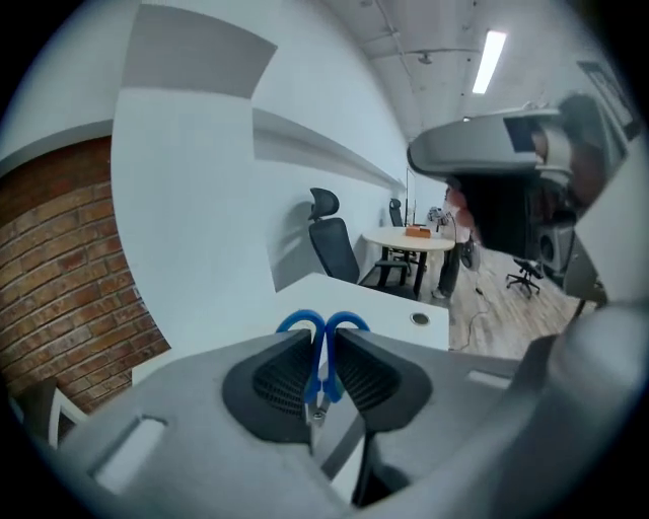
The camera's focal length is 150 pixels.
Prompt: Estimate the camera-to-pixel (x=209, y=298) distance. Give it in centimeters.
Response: Approximately 39.3 centimetres.

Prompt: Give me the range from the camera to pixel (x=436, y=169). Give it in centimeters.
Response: Depth: 7.5 centimetres.

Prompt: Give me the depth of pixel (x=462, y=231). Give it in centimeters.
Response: Its depth is about 119.8 centimetres.

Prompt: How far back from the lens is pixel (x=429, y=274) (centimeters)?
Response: About 214.8 centimetres from the camera.

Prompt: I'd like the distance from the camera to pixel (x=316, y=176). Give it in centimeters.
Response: Its depth is about 96.1 centimetres.

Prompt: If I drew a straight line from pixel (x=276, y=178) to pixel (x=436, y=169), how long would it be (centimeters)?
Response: Estimated: 79.3 centimetres.

